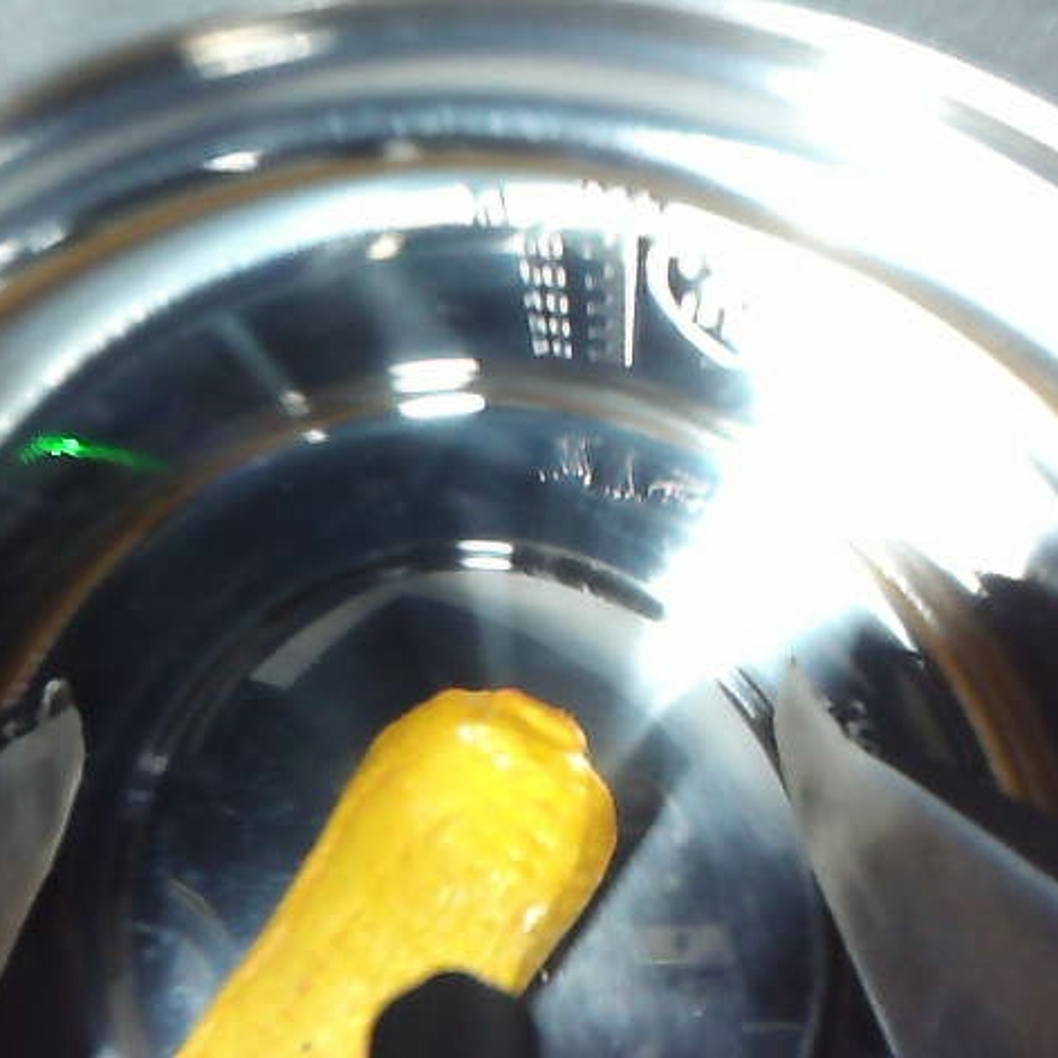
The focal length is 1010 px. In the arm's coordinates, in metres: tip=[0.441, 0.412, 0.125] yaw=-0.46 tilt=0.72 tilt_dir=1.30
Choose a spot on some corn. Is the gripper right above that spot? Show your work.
Corn: at (442, 868)
Going straight down, the gripper lands at: (447, 723)
Gap right in the image ~ -0.001 m
Gap up in the image ~ -0.020 m
Image right, in the arm's axes = (cos(yaw), sin(yaw)) = (cos(-0.46), sin(-0.46)) = (0.896, -0.444)
Image up, in the arm's axes = (-sin(yaw), cos(yaw)) = (0.444, 0.896)
Move = gap right * image right + gap up * image up = -0.001 * (0.896, -0.444) + (-0.020) * (0.444, 0.896) = (-0.010, -0.017) m
New position = tip + move = (0.441, 0.412) + (-0.010, -0.017) = (0.431, 0.395) m
Distance to move = sqrt((-0.010)**2 + (-0.017)**2) = 0.01972 m
Lined up (within 0.02 m)? 0.01972 < 0.02, so yes
